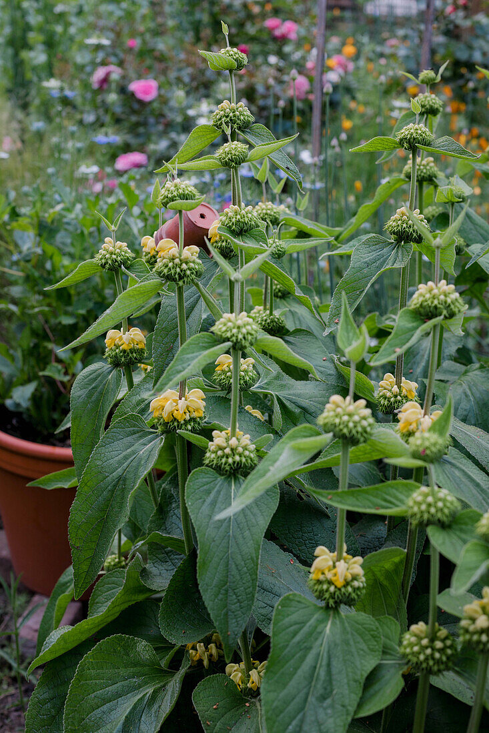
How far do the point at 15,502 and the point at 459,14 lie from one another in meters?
4.41

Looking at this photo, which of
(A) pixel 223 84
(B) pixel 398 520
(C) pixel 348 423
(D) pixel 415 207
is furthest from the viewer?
(A) pixel 223 84

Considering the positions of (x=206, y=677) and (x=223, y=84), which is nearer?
(x=206, y=677)

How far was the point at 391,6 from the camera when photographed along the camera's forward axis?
385 centimetres

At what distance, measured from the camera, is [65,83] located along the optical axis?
10.2 feet

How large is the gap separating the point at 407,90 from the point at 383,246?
10.1ft

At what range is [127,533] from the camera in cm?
113

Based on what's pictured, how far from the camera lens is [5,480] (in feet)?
5.21

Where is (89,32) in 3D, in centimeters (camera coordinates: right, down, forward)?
(-101, -218, 416)

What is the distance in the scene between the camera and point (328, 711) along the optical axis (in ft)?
1.90

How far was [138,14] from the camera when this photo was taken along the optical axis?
173 inches

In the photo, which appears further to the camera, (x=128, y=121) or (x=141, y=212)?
(x=128, y=121)

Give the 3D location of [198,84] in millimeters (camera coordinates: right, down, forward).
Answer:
(-268, -1643, 3703)

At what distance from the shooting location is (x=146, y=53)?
13.4ft

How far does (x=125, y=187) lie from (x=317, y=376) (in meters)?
0.95

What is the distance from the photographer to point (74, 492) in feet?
4.79

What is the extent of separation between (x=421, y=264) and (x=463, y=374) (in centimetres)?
20

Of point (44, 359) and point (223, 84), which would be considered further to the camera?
point (223, 84)

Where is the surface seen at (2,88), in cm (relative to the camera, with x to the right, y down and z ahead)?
(-155, -178, 406)

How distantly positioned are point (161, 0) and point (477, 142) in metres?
2.48

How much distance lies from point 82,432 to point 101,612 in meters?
0.26

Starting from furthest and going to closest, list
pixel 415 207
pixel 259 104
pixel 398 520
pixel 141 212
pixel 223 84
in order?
1. pixel 259 104
2. pixel 223 84
3. pixel 141 212
4. pixel 415 207
5. pixel 398 520

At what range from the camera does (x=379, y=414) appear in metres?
1.13
